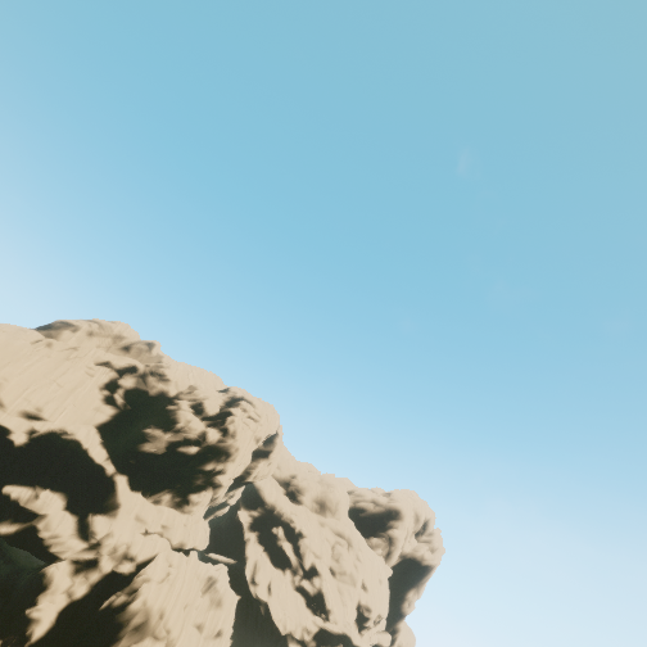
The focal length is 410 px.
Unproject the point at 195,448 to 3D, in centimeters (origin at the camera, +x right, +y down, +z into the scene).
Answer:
(-1455, 1477, 4764)

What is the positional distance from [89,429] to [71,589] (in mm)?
15951

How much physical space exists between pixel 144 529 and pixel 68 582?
722cm

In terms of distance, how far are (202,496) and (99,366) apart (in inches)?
859

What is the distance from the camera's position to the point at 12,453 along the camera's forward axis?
41.4 m

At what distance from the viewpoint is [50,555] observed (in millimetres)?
36109

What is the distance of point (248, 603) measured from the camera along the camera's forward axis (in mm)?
51082

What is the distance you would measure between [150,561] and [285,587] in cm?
2300

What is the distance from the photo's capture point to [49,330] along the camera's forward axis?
5653 cm

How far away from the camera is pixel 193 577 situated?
41.3 metres

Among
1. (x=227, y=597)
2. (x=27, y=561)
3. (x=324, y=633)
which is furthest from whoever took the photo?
(x=324, y=633)

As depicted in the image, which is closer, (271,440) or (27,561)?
(27,561)

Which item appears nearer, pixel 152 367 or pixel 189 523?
pixel 189 523

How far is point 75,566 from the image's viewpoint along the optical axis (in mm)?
35963

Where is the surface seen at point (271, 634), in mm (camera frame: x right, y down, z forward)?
(-6153, 37967, 48279)

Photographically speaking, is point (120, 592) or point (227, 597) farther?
point (227, 597)

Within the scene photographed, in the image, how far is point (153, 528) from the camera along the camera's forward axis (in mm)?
41488

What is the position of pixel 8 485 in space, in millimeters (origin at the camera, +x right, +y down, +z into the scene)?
(-28937, 15291, 39011)

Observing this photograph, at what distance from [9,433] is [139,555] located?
1782 centimetres

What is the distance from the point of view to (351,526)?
6960 cm

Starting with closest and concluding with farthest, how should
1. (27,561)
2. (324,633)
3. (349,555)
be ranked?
(27,561) → (324,633) → (349,555)

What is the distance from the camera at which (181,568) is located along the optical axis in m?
39.8

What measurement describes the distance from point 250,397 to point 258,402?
57.0 inches
